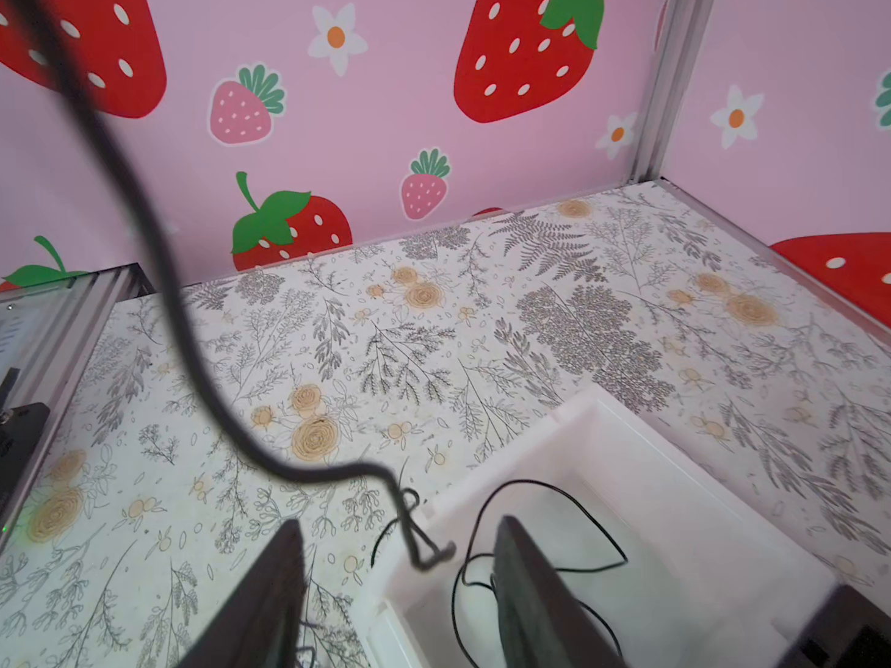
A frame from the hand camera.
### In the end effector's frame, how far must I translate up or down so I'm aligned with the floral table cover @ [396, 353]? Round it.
down: 12 cm

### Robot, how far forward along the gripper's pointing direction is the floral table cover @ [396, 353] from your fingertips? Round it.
27 cm

